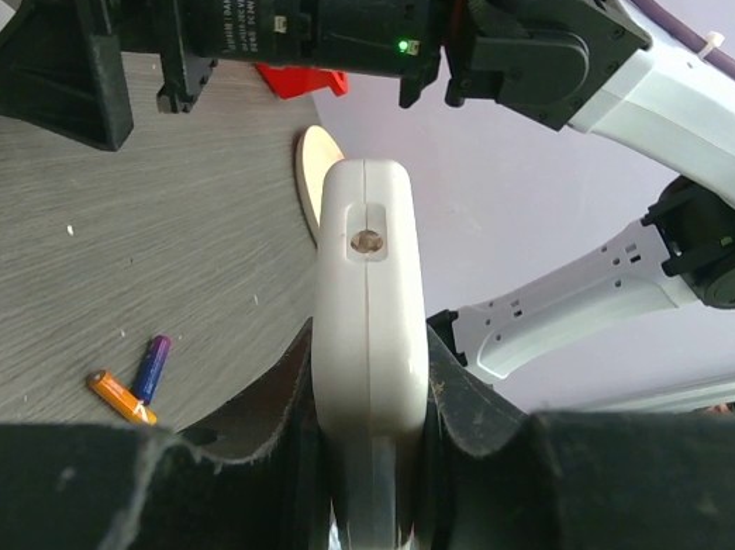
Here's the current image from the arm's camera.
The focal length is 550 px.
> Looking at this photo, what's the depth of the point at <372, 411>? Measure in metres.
The point at <372, 411> sits about 0.085 metres away.
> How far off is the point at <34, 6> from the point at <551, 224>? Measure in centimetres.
roughly 69.6 centimetres
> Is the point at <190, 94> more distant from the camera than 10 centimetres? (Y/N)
Y
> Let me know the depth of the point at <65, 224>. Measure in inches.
It's 11.4 inches away.
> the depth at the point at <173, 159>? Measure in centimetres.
Its depth is about 40.1 centimetres.
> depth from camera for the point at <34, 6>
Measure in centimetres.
I'd say 20.9 centimetres.
